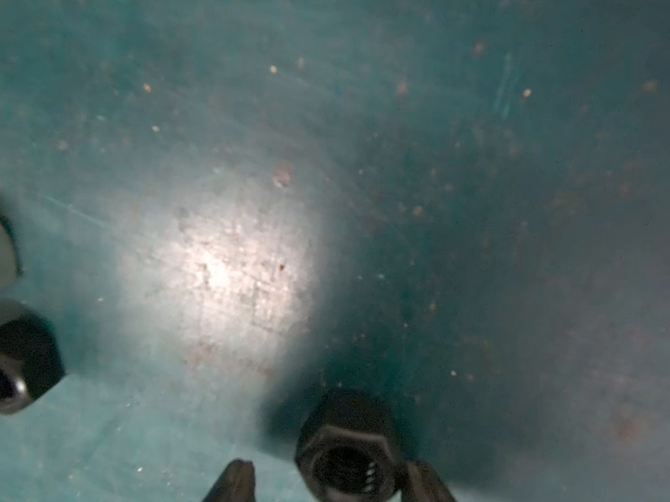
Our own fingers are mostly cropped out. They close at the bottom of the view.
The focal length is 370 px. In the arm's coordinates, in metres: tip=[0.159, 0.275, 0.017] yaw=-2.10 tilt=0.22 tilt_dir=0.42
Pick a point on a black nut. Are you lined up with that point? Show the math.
Black nut: at (347, 456)
Going straight down, the gripper lands at: (322, 484)
Error right in the picture ≈ 0.007 m
Error up in the picture ≈ 0.012 m
Picture right, in the arm's axes = (cos(yaw), sin(yaw)) = (cos(-2.10), sin(-2.10)) = (-0.505, -0.863)
Picture up, in the arm's axes = (-sin(yaw), cos(yaw)) = (0.863, -0.505)
Move = error right × picture right + error up × picture up = 0.007 × (-0.505, -0.863) + 0.012 × (0.863, -0.505) = (0.007, -0.012) m
Target = tip + move = (0.159, 0.275) + (0.007, -0.012) = (0.166, 0.263) m
Distance to move = √(0.007² + (-0.012)²) = 0.014 m
Lined up (within 0.02 m)? 0.014 < 0.02, so yes
